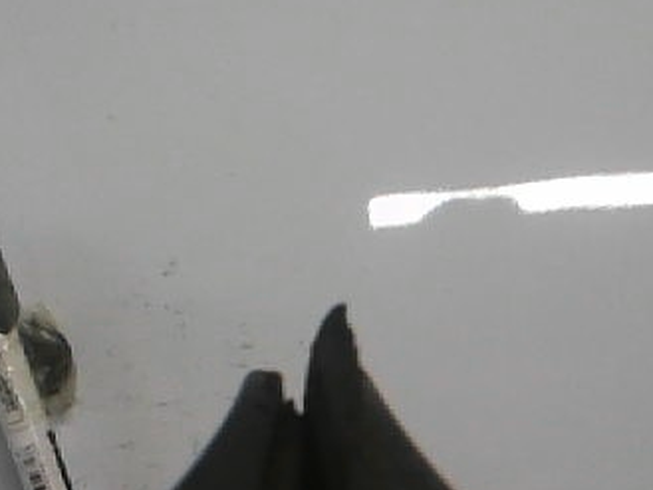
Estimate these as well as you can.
**Estimate the distance that separates the spot at (189,191) and the spot at (302,145). Answer in meters. A rough figure will do. Leave out the unit.**
0.05

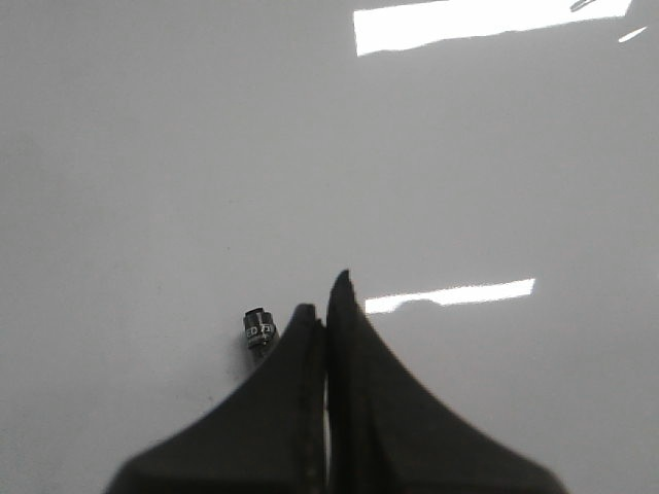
**Estimate the distance that separates the spot at (440,256) and the spot at (635,103). Answer in meters. A rough figure will do. Leave out the unit.**
0.20

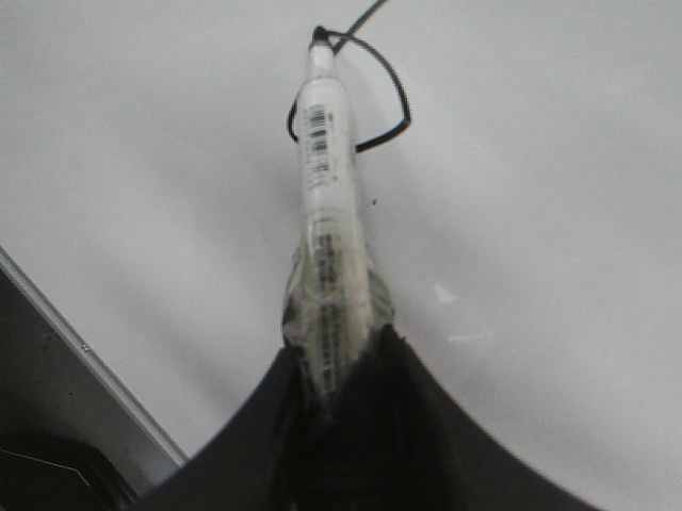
**Estimate the distance that separates the spot at (579,137) and the spot at (497,496). Answer in meters. A rough figure will do. Leave out the unit.**
0.10

